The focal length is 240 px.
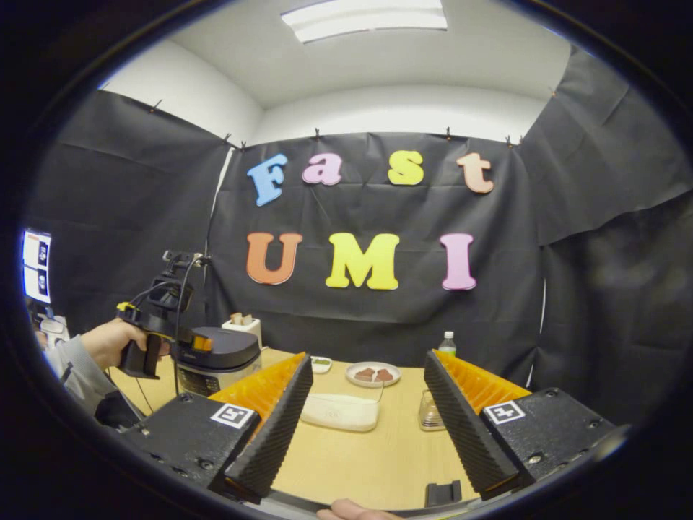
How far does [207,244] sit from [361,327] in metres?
0.993

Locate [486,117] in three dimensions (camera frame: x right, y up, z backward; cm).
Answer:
(106.6, 128.8, -121.4)

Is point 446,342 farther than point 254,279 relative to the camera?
No

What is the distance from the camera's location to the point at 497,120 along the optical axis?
3.900 ft

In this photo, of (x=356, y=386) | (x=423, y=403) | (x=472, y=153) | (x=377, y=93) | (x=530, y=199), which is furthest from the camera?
(x=377, y=93)

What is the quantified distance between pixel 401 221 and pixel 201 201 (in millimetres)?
1124

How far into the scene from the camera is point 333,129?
120.5 cm

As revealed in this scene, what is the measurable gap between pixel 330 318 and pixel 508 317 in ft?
2.790

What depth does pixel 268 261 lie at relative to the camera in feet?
3.736

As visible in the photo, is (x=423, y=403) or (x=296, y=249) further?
(x=296, y=249)

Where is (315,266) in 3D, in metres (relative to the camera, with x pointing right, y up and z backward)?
(-0.153, -0.038, -1.121)

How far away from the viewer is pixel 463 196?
1.018 meters

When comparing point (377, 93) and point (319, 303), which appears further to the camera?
point (377, 93)

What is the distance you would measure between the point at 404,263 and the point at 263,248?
2.346ft

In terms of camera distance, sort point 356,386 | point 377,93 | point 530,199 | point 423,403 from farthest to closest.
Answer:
point 377,93
point 530,199
point 356,386
point 423,403

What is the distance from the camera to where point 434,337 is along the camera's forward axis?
3.128 ft

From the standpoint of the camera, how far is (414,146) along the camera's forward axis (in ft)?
3.627

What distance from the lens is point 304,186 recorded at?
118.8 cm

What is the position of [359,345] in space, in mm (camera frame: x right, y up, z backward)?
(56, -458, -1025)

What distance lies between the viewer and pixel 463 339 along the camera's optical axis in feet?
2.985

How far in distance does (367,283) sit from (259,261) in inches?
22.19

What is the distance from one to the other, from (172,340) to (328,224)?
0.969 metres

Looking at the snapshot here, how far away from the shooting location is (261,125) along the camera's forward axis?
6.222ft
